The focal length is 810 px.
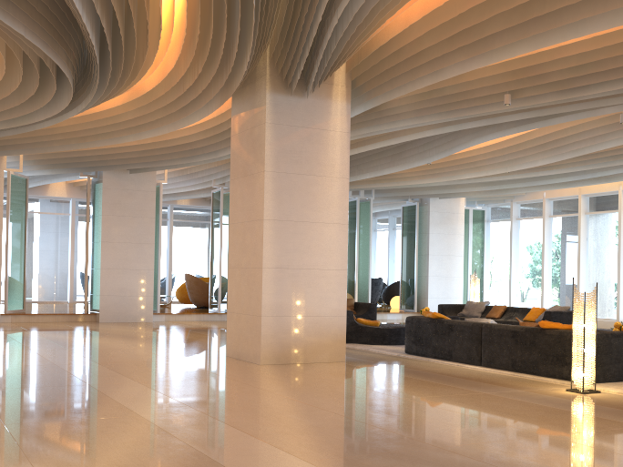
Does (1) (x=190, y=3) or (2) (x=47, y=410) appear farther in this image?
(1) (x=190, y=3)

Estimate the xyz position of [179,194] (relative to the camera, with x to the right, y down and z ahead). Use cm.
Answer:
(-402, -119, 2514)

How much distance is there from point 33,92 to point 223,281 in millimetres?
10249

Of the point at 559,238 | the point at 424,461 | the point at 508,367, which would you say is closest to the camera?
the point at 424,461

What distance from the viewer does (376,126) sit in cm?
1294

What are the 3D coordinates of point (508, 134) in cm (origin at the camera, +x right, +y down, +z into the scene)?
(318, -160, 1296)

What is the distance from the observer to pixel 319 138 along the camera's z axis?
10871mm

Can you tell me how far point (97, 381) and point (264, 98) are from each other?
4.22 m

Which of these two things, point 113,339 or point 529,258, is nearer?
point 113,339

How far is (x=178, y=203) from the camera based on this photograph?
2733cm

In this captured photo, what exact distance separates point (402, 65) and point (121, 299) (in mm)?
11374

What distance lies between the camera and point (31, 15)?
8.31 metres

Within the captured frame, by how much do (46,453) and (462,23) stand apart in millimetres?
5864

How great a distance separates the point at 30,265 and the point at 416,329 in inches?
681

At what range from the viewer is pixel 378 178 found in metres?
20.5

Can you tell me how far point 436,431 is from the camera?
5.97 metres

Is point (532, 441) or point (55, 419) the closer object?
point (532, 441)

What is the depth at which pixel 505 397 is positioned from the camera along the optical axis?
7766mm

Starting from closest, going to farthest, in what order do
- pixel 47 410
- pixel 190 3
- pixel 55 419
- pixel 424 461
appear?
1. pixel 424 461
2. pixel 55 419
3. pixel 47 410
4. pixel 190 3

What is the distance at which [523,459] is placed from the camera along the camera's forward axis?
5.04 meters

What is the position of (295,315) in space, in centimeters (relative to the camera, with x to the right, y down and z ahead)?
(-21, 108, 1062)

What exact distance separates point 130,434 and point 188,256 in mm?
22417

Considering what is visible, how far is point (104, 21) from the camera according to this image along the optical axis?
8274 millimetres
